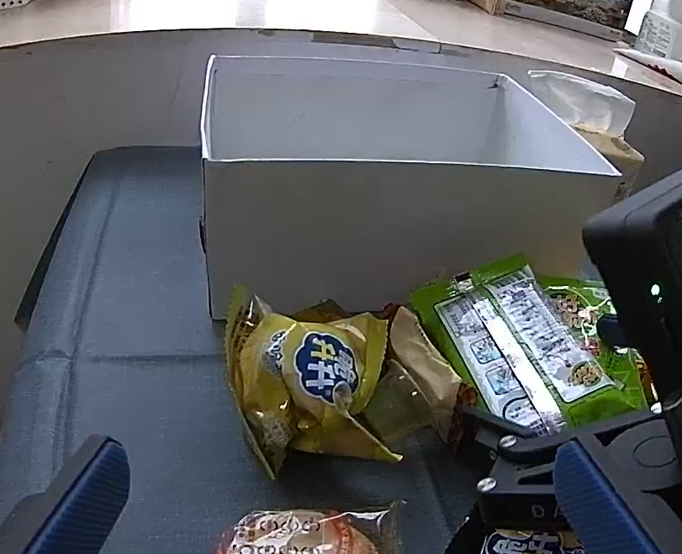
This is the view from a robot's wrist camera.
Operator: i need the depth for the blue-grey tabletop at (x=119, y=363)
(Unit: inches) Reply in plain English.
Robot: The blue-grey tabletop at (x=119, y=363) is at a depth of 11.9 inches.
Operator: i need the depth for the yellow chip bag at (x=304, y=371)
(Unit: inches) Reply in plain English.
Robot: The yellow chip bag at (x=304, y=371) is at a depth of 9.4 inches.
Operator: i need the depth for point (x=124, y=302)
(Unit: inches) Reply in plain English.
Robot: Point (x=124, y=302) is at a depth of 13.6 inches.
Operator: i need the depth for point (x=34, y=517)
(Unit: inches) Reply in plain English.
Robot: Point (x=34, y=517) is at a depth of 2.9 inches.
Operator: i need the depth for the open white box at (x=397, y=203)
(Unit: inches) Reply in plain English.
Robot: The open white box at (x=397, y=203) is at a depth of 12.2 inches.
